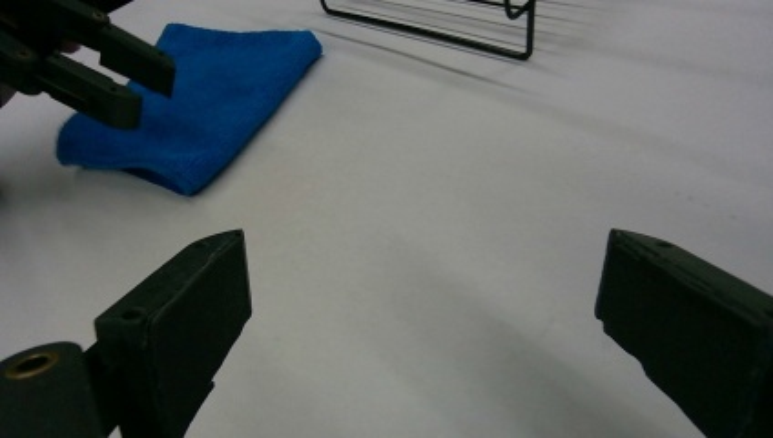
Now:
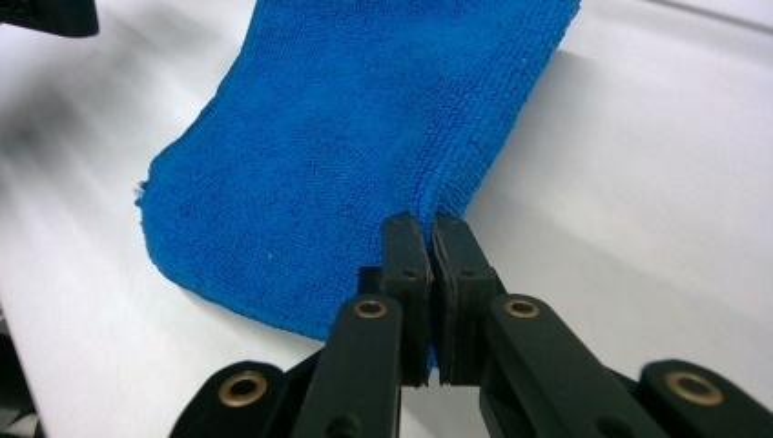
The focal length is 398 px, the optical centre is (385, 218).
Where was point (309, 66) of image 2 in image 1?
[189, 80]
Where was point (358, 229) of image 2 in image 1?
[181, 154]
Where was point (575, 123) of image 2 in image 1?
[323, 106]
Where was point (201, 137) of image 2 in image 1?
hidden
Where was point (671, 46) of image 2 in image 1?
[384, 69]
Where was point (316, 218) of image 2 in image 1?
[162, 152]
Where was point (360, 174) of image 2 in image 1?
[194, 130]
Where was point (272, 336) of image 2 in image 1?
[121, 217]
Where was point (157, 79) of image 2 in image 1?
hidden
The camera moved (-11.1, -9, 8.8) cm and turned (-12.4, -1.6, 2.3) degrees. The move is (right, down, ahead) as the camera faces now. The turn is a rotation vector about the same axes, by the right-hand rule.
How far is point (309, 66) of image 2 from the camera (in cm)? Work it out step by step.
Same point in image 1: (189, 80)
Lens distortion: small
With the camera's turn undone = (189, 80) rotated by (12.4, 1.6, -2.3) degrees = (175, -14)
Parallax in x = 175 - 309 = -134 px
Pixels from centre = 175 - 385 = -210 px
Depth = (focal length · move right - pixels from centre · move ahead) / parallax = (398 · (-11.1) - (-210) · 8.8) / (-134) = (-4417.8 - (-1848)) / (-134) = -2569.8 / (-134) = 19.2 cm
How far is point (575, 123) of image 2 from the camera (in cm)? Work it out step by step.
Same point in image 1: (323, 106)
Lens distortion: small
With the camera's turn undone = (323, 106) rotated by (12.4, 1.6, -2.3) degrees = (323, 9)
Parallax in x = 323 - 575 = -252 px
Pixels from centre = 323 - 385 = -62 px
Depth = (focal length · move right - pixels from centre · move ahead) / parallax = (398 · (-11.1) - (-62) · 8.8) / (-252) = (-4417.8 - (-545.6)) / (-252) = -3872.2 / (-252) = 15.4 cm
